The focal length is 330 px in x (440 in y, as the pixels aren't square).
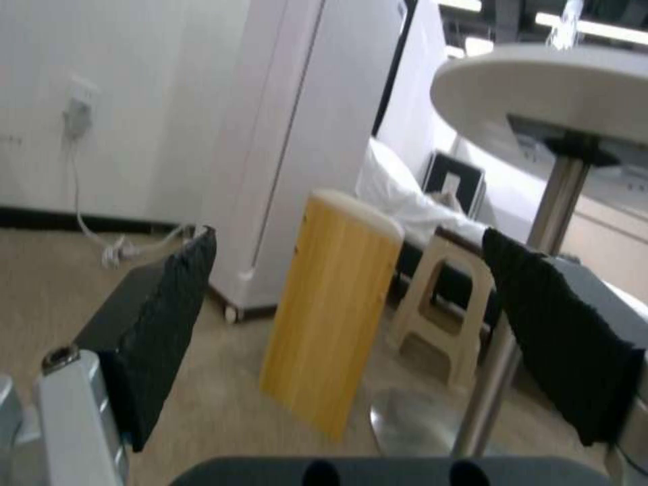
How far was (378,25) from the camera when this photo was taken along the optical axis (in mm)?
1115

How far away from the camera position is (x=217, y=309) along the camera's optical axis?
3.472 ft

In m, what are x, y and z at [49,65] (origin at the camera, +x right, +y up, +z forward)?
(-0.782, 0.377, 0.923)

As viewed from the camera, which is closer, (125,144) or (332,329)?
(332,329)

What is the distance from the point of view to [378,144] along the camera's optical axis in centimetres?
230.3

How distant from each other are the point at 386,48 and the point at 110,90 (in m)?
0.950

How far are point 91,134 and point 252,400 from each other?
845mm

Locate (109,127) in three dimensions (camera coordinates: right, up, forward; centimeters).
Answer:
(-72.1, 28.8, 108.9)

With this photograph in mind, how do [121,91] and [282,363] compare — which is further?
[121,91]

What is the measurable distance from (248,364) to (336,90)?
683 mm

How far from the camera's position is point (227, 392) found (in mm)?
762

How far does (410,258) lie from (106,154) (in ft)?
5.032

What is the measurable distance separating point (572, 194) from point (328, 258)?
54.4cm

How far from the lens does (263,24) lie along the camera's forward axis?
0.981m

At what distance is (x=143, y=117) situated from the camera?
117.1 centimetres

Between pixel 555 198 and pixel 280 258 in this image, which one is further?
pixel 280 258

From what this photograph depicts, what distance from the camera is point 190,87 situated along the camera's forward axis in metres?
1.284

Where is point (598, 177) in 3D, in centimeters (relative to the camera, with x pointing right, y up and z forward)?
(66.2, 11.6, 78.5)

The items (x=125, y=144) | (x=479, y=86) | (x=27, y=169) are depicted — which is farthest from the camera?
(x=125, y=144)

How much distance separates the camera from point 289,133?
0.946m

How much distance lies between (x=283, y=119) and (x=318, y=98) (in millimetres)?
132

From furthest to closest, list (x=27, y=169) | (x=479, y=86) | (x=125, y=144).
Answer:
(x=125, y=144) > (x=27, y=169) > (x=479, y=86)

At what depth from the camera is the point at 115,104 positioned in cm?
108.2
